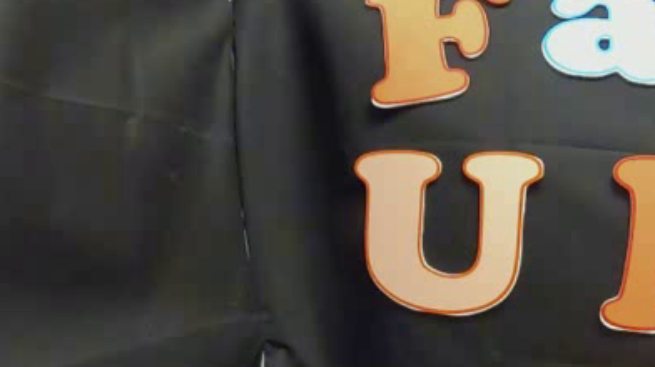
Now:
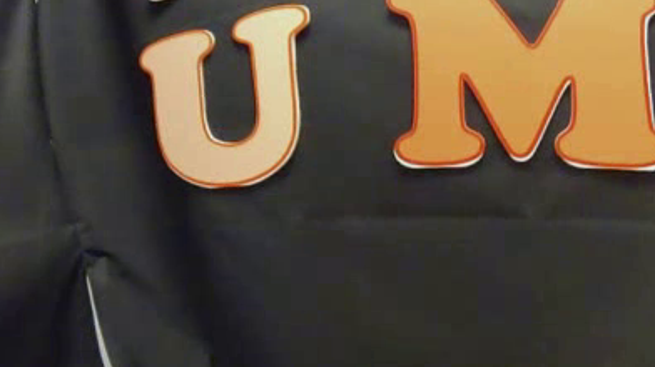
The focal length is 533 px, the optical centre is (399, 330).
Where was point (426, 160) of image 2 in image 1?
[625, 325]
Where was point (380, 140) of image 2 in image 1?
[587, 299]
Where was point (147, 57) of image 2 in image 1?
[364, 165]
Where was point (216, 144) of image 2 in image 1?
[429, 271]
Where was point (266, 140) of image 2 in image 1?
[483, 280]
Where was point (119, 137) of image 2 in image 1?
[308, 230]
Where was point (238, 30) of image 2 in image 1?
[469, 166]
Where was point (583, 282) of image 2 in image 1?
out of view
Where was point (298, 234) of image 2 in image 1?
[500, 364]
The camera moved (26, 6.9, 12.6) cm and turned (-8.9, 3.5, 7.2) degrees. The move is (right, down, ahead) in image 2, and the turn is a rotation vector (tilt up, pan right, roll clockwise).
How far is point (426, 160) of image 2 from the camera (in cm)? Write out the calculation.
Match in image 1: (625, 325)
Lens distortion: too large to triangulate
Estimated depth: about 66.6 cm
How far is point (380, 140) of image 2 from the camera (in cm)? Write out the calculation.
Match in image 1: (587, 299)
Lens distortion: too large to triangulate
Estimated depth: about 67.6 cm
